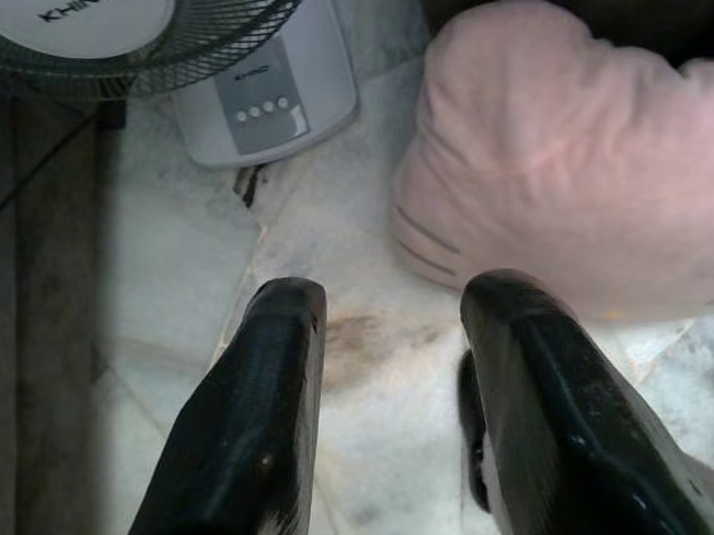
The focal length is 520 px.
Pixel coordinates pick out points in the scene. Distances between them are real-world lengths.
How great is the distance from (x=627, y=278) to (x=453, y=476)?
13.14 inches

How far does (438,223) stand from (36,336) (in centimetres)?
39.8

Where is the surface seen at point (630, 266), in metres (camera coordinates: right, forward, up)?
(0.209, 0.389, 0.001)

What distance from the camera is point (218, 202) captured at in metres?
0.685

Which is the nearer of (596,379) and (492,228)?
(596,379)

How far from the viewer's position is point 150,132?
706 millimetres

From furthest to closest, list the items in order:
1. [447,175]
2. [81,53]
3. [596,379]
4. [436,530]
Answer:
[436,530] → [447,175] → [81,53] → [596,379]

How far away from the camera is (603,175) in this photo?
33.4cm

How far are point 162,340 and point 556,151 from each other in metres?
0.553

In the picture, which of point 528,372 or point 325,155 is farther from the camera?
point 325,155

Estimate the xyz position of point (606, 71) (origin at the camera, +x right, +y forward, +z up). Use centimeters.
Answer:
(15.8, 32.1, 12.4)

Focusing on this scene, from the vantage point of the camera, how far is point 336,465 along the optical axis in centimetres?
63.6

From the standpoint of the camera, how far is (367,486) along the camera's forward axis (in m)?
0.628

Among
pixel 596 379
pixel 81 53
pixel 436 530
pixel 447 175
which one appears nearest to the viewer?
pixel 596 379

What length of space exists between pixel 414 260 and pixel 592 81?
25.0 centimetres

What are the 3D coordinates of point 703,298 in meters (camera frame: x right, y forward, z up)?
(0.299, 0.438, -0.027)

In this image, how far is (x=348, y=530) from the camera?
629 mm

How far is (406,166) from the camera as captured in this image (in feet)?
1.418

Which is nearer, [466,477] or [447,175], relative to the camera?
[447,175]

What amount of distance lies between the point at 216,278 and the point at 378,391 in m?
0.257

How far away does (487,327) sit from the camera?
8.6 cm

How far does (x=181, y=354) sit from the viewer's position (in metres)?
0.681

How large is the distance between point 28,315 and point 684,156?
55.7cm
